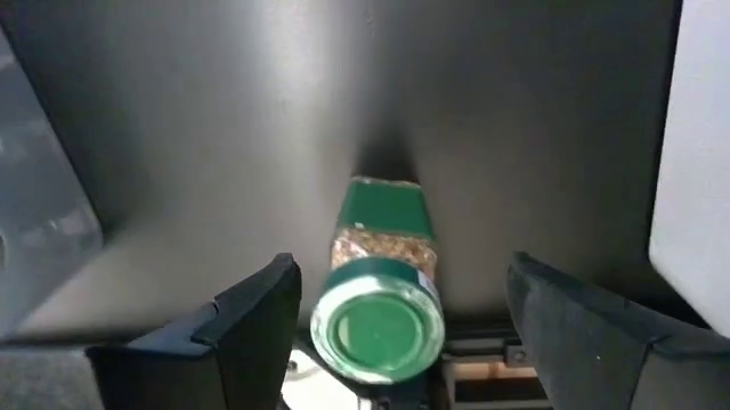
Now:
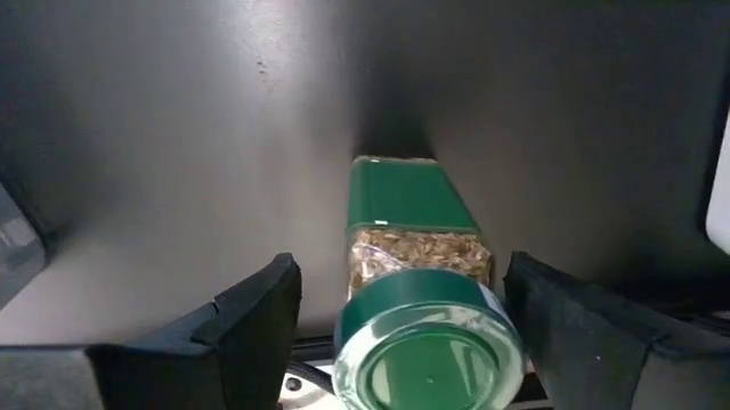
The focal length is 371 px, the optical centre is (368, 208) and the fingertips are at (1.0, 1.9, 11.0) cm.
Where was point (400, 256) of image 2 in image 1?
[368, 250]
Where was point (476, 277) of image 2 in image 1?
[422, 269]
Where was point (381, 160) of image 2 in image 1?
[372, 180]
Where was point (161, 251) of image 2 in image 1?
[191, 245]
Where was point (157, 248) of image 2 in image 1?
[188, 242]
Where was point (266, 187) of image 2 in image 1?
[279, 197]
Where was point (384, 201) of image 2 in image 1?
[366, 210]
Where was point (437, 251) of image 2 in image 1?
[396, 248]
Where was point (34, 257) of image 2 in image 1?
[95, 242]
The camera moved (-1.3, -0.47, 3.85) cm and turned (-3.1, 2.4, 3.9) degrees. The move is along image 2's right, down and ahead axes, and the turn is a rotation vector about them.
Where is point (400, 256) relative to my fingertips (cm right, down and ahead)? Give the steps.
Match in image 1: (368, 250)
Lens distortion: small
Corrected for the turn = (368, 250) rotated by (3.1, -2.4, -3.9) degrees = (355, 230)
Shift in x = 355 − 400 = -45 px
Pixels from centre = 355 − 368 = -13 px
Depth = (focal length × move right − pixels from centre × move ahead) / shift = (371 × (-1.3) − (-13) × 3.85) / (-45) = (-482.3 − (-50.05)) / (-45) = -432.25 / (-45) = 9.6 cm
Right of the camera = (x − centre x) × depth / focal length = (400 − 368) × 9.6 / 371 = 0.8 cm
Down from the camera = (y − centre y) × depth / focal length = (256 − 208) × 9.6 / 371 = 1.2 cm
From the fingertips = (right, down, depth) − fingertips = (0.8, 1.2, 9.6) − (1.0, 1.9, 11.0) = (-0.2, -0.7, -1.4) cm
Between the fingers? maybe
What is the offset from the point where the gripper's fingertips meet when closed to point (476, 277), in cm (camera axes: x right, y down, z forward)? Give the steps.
Match in image 1: (422, 269)
Lens distortion: small
Corrected for the turn = (422, 269) rotated by (3.1, -2.4, -3.9) degrees = (409, 245)
Shift in x = 409 − 476 = -67 px
Pixels from centre = 409 − 368 = 41 px
Depth = (focal length × move right − pixels from centre × move ahead) / shift = (371 × (-1.3) − 41 × 3.85) / (-67) = (-482.3 − 157.85) / (-67) = -640.15 / (-67) = 9.6 cm
Right of the camera = (x − centre x) × depth / focal length = (476 − 368) × 9.6 / 371 = 2.8 cm
Down from the camera = (y − centre y) × depth / focal length = (277 − 208) × 9.6 / 371 = 1.8 cm
From the fingertips = (right, down, depth) − fingertips = (2.8, 1.8, 9.6) − (1.0, 1.9, 11.0) = (1.8, -0.1, -1.4) cm
Between the fingers? yes
